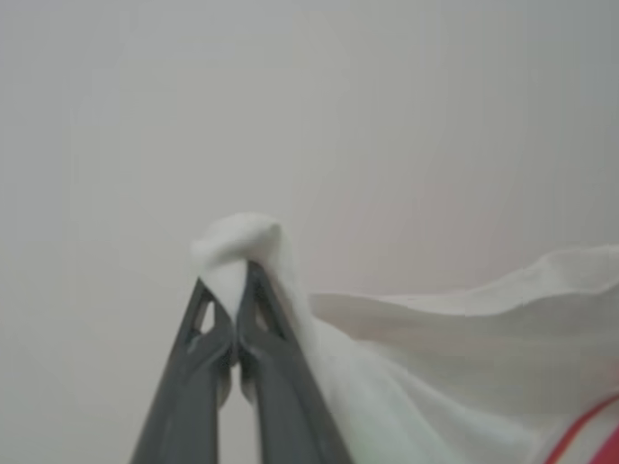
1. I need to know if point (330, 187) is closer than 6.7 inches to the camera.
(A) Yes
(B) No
(B) No
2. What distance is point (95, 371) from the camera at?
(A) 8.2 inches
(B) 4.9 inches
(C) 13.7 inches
(C) 13.7 inches
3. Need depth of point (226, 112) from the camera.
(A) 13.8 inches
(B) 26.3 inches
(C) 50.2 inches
(A) 13.8 inches
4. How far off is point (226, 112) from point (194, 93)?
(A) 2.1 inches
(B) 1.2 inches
(B) 1.2 inches
